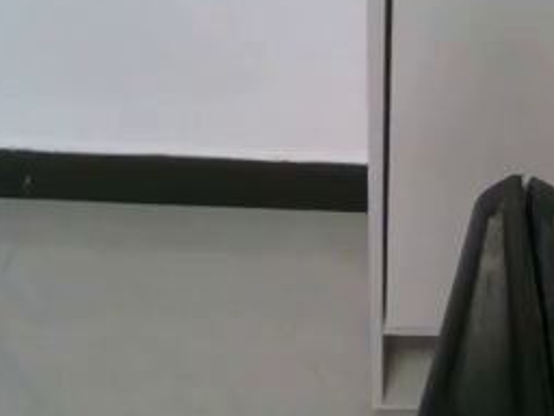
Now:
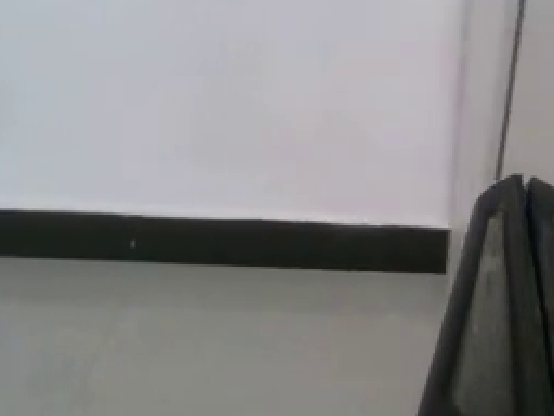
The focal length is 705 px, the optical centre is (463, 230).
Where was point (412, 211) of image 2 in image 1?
[329, 147]
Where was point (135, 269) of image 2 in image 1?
[25, 209]
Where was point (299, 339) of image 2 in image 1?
[204, 291]
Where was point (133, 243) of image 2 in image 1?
[20, 180]
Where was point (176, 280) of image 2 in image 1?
[71, 222]
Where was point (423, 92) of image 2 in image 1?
[333, 11]
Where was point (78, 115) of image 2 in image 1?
out of view
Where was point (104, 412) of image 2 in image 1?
out of view
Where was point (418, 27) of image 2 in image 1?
out of view
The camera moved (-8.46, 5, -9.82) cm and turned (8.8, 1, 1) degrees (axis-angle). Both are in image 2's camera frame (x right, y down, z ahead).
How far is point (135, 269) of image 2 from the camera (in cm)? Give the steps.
In image 1: (25, 209)
Lens distortion: small
Without the rotation = (25, 209) rotated by (-8.8, -1, -1) degrees = (5, 326)
Shift in x = 5 - 135 = -130 px
Pixels from centre = 5 - 463 = -458 px
Depth = (focal length · move right - pixels from centre · move ahead) / shift = (705 · (-8.46) - (-458) · (-9.82)) / (-130) = (-5964.3 - 4497.56) / (-130) = -10461.86 / (-130) = 80.5 cm
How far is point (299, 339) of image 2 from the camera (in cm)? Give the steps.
In image 1: (204, 291)
Lens distortion: small
Without the rotation = (204, 291) rotated by (-8.8, -1, -1) degrees = (185, 408)
Shift in x = 185 - 299 = -114 px
Pixels from centre = 185 - 463 = -278 px
Depth = (focal length · move right - pixels from centre · move ahead) / shift = (705 · (-8.46) - (-278) · (-9.82)) / (-114) = (-5964.3 - 2729.96) / (-114) = -8694.26 / (-114) = 76.3 cm
